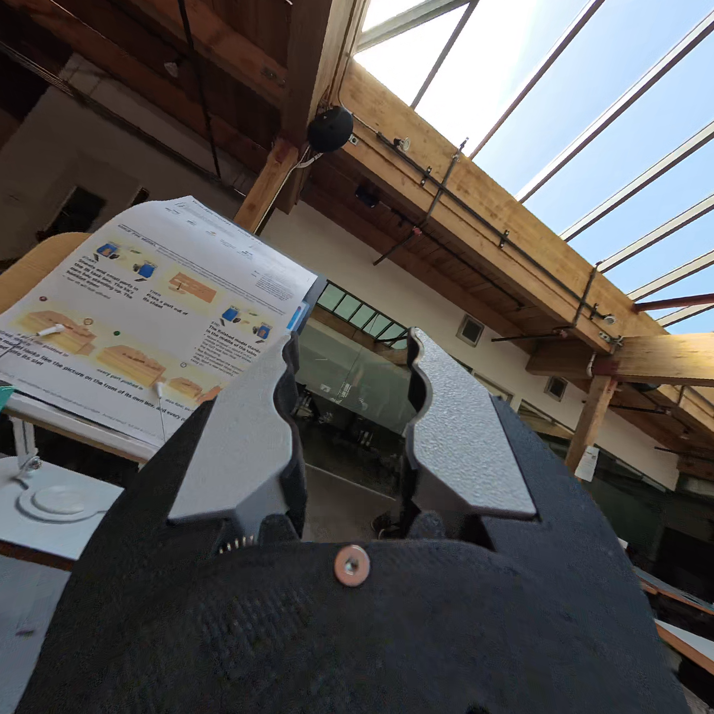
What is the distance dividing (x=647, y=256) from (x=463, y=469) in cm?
552.9

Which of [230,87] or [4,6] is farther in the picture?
[4,6]

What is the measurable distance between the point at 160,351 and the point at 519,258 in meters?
4.02

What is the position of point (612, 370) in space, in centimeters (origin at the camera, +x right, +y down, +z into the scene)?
(341.9, 18.6, 400.6)

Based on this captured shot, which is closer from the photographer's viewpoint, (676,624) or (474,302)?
(676,624)

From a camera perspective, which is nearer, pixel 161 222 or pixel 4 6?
pixel 161 222

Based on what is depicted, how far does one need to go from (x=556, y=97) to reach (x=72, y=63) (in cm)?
563.4

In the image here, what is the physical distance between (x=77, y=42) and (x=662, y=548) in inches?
415.11

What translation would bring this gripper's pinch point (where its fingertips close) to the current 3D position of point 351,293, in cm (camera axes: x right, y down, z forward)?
(-8.1, -90.0, 413.5)

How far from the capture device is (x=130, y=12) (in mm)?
2918

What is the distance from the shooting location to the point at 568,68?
2.78 meters

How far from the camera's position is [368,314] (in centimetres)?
449.0

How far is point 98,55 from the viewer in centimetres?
334.5

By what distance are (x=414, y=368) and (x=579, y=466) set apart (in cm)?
485.4

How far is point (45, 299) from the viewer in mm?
363

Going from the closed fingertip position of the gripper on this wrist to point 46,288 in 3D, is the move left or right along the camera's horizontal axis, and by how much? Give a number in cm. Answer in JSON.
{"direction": "left", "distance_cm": 37.9}

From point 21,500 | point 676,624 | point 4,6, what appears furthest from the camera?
point 4,6

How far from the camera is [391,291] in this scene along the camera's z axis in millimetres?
4489

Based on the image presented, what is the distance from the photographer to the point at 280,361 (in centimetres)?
10.8

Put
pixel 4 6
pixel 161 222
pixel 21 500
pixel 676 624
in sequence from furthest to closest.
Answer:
pixel 4 6
pixel 676 624
pixel 161 222
pixel 21 500

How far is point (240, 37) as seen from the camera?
2.61 m

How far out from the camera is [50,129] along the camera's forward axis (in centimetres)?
370.9

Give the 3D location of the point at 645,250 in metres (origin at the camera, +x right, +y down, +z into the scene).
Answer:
(3.702, -1.368, 3.846)

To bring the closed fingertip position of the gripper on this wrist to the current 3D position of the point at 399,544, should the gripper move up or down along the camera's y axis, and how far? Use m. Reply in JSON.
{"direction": "down", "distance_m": 0.046}

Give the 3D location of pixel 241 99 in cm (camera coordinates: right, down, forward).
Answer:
(-127.0, -282.4, 328.4)

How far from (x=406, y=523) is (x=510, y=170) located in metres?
4.03

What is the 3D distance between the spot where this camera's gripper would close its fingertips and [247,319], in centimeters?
34.2
